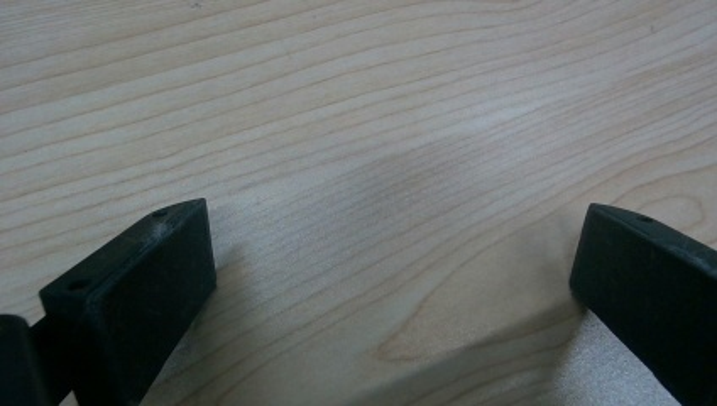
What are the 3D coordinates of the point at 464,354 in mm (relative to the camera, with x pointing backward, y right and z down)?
(-94, 27, 39)

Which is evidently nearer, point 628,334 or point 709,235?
point 628,334

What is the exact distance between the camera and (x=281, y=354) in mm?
94

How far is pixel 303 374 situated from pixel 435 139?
80 millimetres

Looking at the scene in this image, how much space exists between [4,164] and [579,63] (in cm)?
19.7

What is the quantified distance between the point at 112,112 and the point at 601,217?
14.4cm

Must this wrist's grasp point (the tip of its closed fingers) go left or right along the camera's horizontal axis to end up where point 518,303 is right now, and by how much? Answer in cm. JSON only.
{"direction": "right", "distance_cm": 3.4}

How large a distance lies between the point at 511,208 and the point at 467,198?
0.044ft

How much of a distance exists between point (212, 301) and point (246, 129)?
56 millimetres

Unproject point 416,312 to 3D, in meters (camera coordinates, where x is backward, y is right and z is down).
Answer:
(-0.098, 0.016, 0.029)

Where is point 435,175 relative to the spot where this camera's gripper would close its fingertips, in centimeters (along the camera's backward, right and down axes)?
(-0.2, 1.4, -1.6)

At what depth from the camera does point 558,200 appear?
0.112 metres

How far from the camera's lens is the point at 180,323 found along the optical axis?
0.248 feet

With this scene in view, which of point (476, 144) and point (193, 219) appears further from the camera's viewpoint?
point (476, 144)

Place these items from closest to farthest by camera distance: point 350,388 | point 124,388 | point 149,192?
1. point 124,388
2. point 350,388
3. point 149,192

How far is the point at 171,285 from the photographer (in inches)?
2.86

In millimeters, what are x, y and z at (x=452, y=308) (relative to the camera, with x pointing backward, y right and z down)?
(-99, 25, 28)

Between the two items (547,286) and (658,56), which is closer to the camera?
(547,286)

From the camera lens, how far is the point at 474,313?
9.8 centimetres

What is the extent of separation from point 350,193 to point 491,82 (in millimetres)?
66

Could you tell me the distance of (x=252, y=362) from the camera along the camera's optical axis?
9.3cm

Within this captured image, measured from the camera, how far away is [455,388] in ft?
0.298

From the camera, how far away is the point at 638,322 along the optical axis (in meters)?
0.065

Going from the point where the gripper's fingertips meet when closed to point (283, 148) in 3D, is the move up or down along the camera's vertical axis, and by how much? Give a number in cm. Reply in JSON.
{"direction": "up", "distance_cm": 2.5}

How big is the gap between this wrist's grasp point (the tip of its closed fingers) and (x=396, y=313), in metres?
0.027

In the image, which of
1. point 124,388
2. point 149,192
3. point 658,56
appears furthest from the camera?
point 658,56

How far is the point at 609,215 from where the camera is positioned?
2.81 inches
